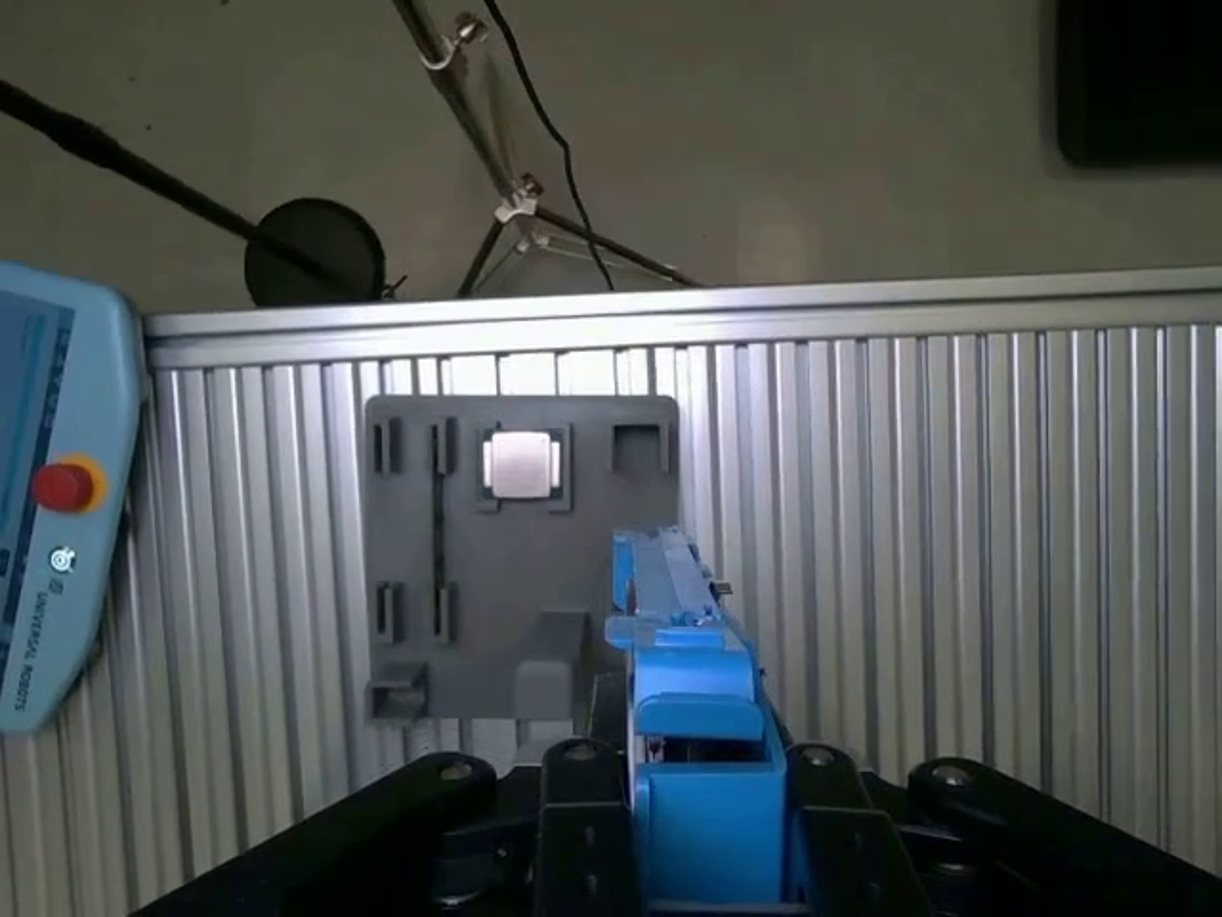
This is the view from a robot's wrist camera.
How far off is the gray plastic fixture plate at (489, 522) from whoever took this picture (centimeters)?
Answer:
About 49.8cm from the camera.
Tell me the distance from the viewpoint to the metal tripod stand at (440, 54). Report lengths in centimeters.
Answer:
Depth: 57.9cm.
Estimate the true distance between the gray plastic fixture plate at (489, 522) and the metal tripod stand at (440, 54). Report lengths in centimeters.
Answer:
Close to 36.8cm.
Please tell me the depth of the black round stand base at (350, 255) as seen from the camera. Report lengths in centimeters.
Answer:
125.8cm or so.
